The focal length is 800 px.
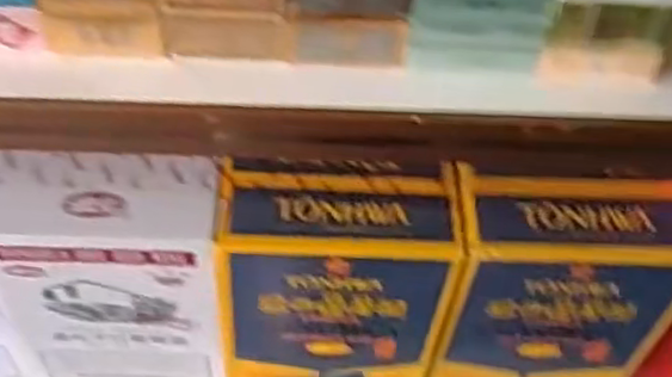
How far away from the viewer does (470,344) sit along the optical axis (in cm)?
91.8

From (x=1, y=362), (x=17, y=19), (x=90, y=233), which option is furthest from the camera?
(x=1, y=362)

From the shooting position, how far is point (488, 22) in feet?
1.963

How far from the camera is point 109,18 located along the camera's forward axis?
593 millimetres

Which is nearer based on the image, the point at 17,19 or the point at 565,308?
the point at 17,19

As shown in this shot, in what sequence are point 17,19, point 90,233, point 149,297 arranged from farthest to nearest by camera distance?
point 149,297, point 90,233, point 17,19

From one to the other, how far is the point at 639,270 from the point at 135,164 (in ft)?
1.697

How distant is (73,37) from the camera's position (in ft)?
1.987

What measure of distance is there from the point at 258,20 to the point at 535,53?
0.210 m

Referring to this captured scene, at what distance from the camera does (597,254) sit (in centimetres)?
80.6

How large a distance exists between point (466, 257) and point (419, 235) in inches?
1.96

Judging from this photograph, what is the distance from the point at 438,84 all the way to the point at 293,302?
31.1cm

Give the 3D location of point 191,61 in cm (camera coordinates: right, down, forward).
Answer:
(-11.5, -10.1, 63.5)

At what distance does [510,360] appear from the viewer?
0.960m

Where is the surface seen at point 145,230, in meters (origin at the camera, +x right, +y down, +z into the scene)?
(-0.186, 0.041, 0.775)

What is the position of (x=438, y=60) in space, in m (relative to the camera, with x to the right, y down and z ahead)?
(0.079, -0.099, 0.623)

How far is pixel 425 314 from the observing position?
0.868 meters

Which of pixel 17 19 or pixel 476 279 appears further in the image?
pixel 476 279

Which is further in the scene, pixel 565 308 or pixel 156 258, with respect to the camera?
pixel 565 308

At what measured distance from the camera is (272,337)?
904 mm

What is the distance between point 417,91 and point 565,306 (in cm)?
34.8

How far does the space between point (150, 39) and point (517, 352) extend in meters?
0.569

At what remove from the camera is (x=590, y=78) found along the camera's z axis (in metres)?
0.627
